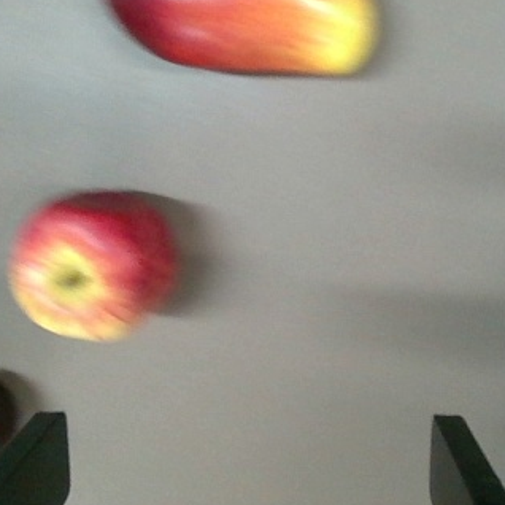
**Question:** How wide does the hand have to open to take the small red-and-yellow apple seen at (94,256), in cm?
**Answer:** 7 cm

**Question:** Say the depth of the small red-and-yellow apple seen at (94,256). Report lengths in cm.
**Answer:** 27 cm

